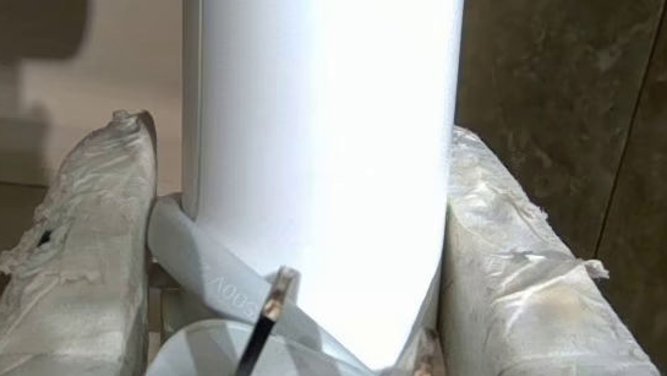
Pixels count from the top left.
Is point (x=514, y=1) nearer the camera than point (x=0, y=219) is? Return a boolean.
false
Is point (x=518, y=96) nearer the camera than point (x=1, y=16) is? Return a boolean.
false
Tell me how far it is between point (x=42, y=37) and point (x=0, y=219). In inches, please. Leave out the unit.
5.3
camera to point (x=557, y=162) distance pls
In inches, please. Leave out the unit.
22.2
